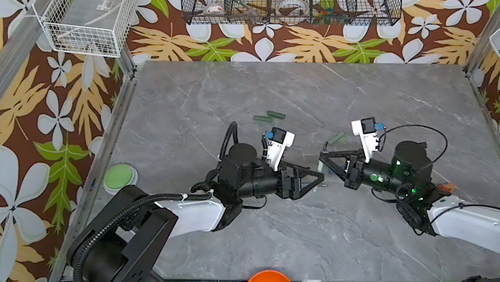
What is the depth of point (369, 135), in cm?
74.8
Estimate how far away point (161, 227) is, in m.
0.469
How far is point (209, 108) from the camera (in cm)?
112.6
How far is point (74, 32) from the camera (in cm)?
78.2
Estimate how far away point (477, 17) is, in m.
1.109
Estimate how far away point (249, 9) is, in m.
0.987
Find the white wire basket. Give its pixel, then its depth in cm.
(89, 7), 87.1 cm
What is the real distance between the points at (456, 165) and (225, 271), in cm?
67.7
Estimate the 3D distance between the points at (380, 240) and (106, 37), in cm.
79.5
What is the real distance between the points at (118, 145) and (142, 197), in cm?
59.0
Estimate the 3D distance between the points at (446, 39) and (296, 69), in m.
0.506
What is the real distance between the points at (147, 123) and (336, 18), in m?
0.639
